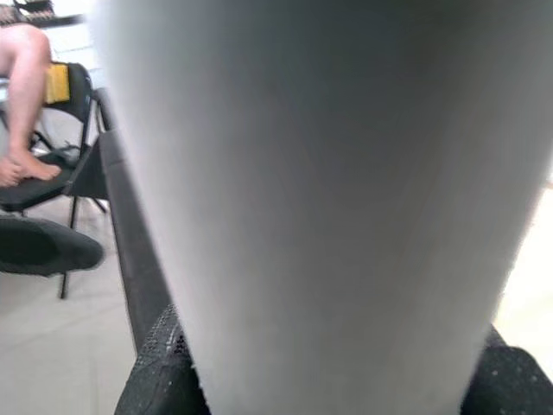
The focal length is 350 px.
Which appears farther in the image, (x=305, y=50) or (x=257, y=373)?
(x=257, y=373)

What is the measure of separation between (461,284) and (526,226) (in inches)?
0.50

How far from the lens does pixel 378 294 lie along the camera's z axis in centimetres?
4.8

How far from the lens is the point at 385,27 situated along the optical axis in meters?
0.035

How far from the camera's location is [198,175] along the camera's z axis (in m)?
0.046

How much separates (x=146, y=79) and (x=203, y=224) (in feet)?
0.067

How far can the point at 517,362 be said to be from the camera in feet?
0.203

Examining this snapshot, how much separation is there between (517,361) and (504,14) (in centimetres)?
5.7

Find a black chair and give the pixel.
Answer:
[78, 164]

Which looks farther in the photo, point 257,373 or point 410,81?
point 257,373

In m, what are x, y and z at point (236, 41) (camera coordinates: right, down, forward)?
(-0.005, -0.018, 0.039)

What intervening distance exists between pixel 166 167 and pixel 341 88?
0.085 feet

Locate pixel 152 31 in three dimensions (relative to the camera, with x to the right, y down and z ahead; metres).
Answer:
(-0.014, -0.020, 0.040)

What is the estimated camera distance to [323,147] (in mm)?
40

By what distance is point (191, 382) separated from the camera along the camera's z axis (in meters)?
0.063

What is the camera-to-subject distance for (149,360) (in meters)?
0.062

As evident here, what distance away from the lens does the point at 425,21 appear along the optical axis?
0.034 metres
